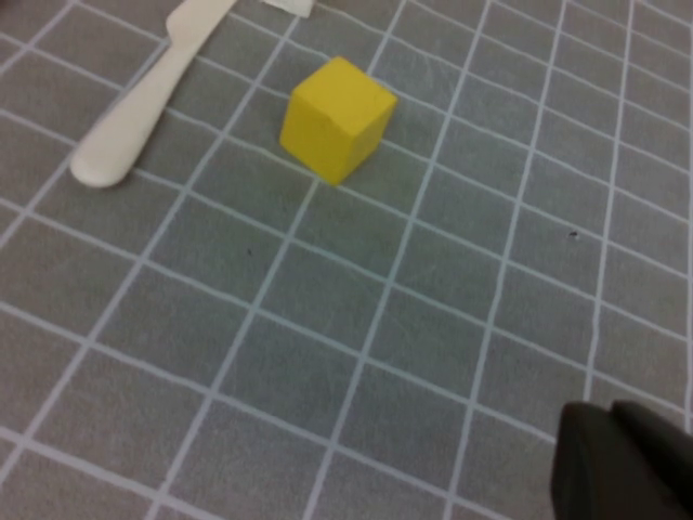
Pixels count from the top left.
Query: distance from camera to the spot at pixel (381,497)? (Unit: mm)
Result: 241 mm.
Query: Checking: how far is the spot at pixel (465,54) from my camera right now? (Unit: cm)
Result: 38.5 cm.
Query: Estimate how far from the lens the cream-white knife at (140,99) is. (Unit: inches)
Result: 11.6 in.
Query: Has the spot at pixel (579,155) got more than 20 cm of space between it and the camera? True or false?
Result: True.
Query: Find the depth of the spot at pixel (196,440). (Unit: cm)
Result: 23.4 cm.
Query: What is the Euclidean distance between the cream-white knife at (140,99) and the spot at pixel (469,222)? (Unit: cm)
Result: 16.3 cm.
